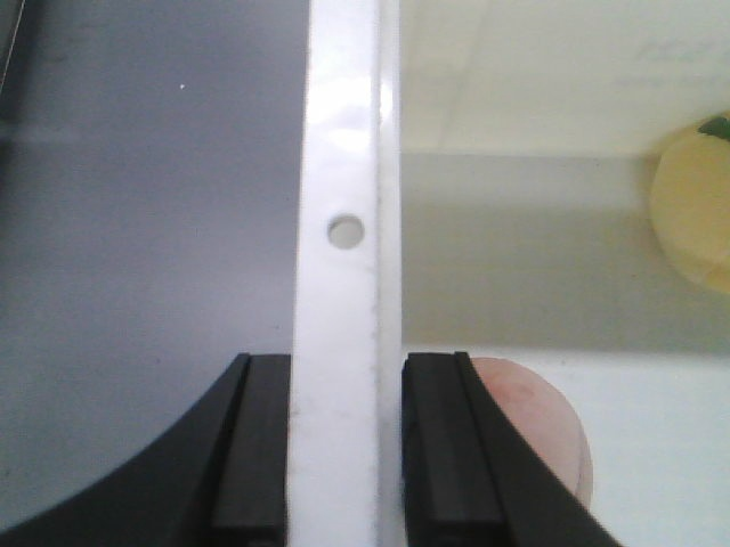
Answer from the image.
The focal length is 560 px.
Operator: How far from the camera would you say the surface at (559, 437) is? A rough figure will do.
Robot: approximately 40 centimetres
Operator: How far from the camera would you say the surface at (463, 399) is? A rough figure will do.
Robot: approximately 10 centimetres
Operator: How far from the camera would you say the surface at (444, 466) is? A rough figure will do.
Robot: approximately 8 centimetres
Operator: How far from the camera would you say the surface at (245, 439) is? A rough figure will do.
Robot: approximately 9 centimetres
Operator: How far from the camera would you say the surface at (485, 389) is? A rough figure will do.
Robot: approximately 10 centimetres
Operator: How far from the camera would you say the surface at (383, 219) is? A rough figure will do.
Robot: approximately 10 centimetres
